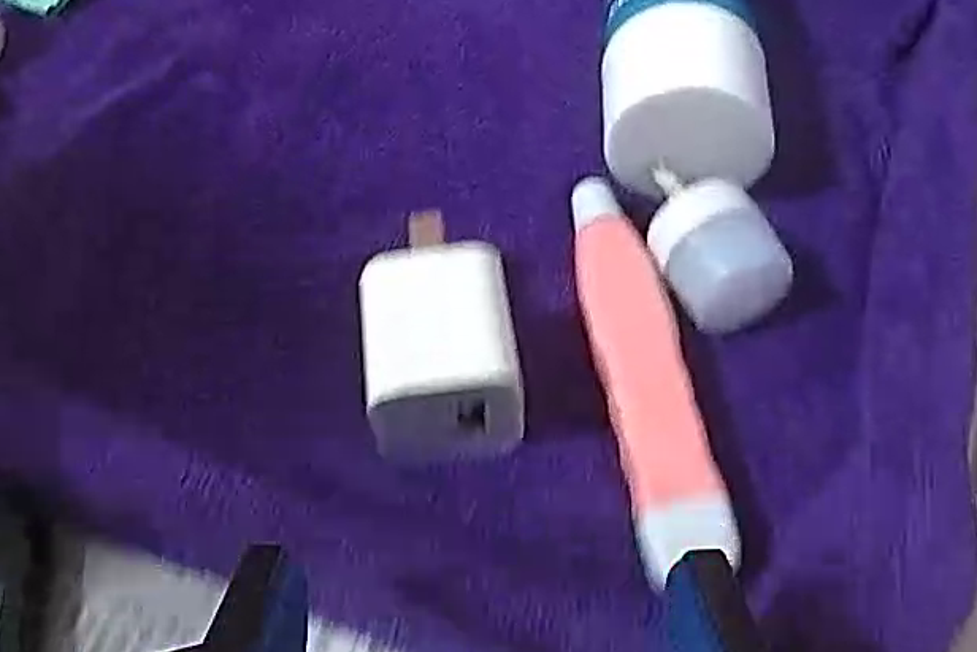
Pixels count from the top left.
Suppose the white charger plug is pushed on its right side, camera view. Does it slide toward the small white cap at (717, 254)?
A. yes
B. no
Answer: B.
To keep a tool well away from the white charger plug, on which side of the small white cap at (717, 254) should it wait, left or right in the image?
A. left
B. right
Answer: B.
